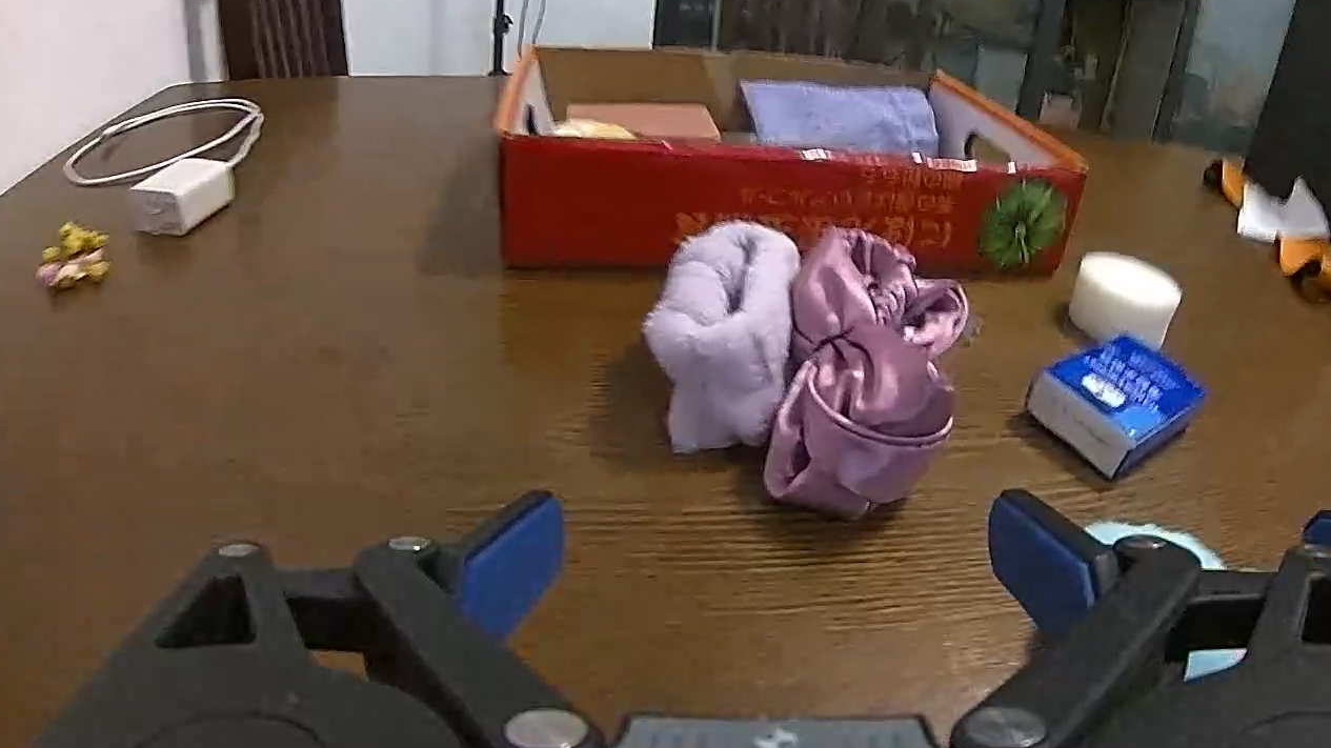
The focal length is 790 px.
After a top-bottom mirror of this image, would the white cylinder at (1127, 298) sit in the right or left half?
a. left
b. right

b.

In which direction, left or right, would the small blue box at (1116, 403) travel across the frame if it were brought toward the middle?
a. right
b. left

b.

